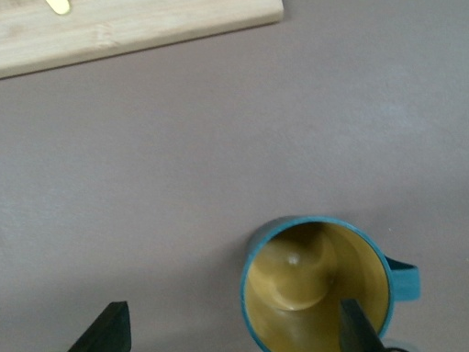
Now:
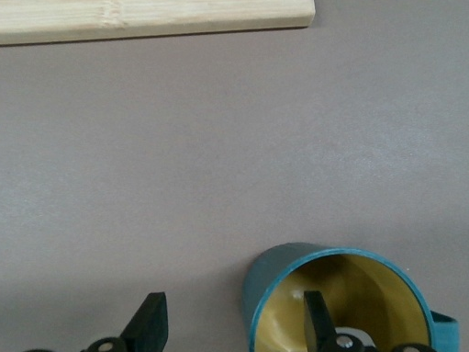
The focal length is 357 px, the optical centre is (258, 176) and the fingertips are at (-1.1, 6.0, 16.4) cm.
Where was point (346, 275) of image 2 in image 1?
[333, 240]
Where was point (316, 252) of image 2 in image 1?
[288, 222]
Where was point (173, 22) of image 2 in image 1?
[157, 35]
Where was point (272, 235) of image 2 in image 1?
[265, 212]
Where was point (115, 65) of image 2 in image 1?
[113, 79]
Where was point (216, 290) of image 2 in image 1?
[222, 263]
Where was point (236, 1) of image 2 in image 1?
[211, 8]
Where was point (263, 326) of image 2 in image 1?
[265, 290]
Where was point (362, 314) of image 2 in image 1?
[349, 274]
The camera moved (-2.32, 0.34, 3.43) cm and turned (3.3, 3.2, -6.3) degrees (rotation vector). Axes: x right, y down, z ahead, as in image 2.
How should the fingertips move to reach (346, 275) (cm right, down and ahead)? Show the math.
In image 1: (333, 240)
Lens distortion: small
Without the rotation = (333, 240) rotated by (-3.3, -3.2, 6.3) degrees = (305, 268)
Disparity in x = 305 − 346 = -41 px
Pixels from centre = 305 − 258 = 47 px
Depth = (focal length × move right − pixels from centre × move ahead) ÷ disparity = (357 × (-2.32) − 47 × 3.43) ÷ (-41) = (-828.24 − 161.21) ÷ (-41) = -989.45 ÷ (-41) = 24.1 cm
Right of the camera = (x − centre x) × depth ÷ focal length = (346 − 258) × 24.1 ÷ 357 = 5.9 cm
Down from the camera = (y − centre y) × depth ÷ focal length = (275 − 176) × 24.1 ÷ 357 = 6.7 cm
From the fingertips = (right, down, depth) − fingertips = (5.9, 6.7, 24.1) − (-1.1, 6.0, 16.4) = (7.0, 0.7, 7.7) cm
Would the fingertips close on that exact spot? no
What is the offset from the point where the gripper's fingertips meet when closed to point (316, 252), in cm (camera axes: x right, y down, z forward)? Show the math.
In image 1: (288, 222)
Lens distortion: small
Without the rotation = (288, 222) rotated by (-3.3, -3.2, 6.3) degrees = (262, 245)
Disparity in x = 262 − 316 = -54 px
Pixels from centre = 262 − 258 = 4 px
Depth = (focal length × move right − pixels from centre × move ahead) ÷ disparity = (357 × (-2.32) − 4 × 3.43) ÷ (-54) = (-828.24 − 13.72) ÷ (-54) = -841.96 ÷ (-54) = 15.6 cm
Right of the camera = (x − centre x) × depth ÷ focal length = (316 − 258) × 15.6 ÷ 357 = 2.5 cm
Down from the camera = (y − centre y) × depth ÷ focal length = (252 − 176) × 15.6 ÷ 357 = 3.3 cm
From the fingertips = (right, down, depth) − fingertips = (2.5, 3.3, 15.6) − (-1.1, 6.0, 16.4) = (3.6, -2.7, -0.8) cm
Would the fingertips close on that exact spot? no
